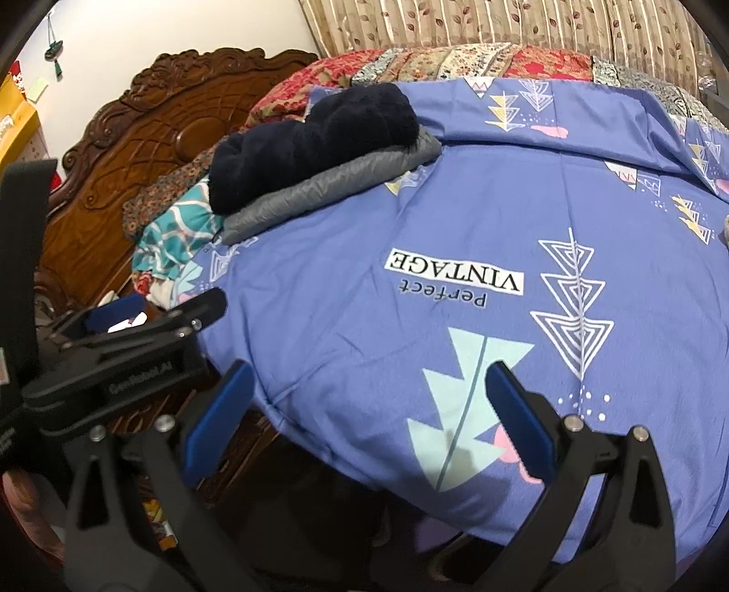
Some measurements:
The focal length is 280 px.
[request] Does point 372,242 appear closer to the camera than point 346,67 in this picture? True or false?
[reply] True
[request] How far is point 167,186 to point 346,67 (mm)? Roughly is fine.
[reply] 678 mm
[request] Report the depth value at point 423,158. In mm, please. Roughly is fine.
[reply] The depth is 512 mm.
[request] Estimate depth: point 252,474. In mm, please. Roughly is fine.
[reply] Roughly 273 mm from the viewpoint.
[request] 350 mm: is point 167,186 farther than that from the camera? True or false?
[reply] True
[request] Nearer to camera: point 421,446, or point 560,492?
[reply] Point 560,492, by the look of it.
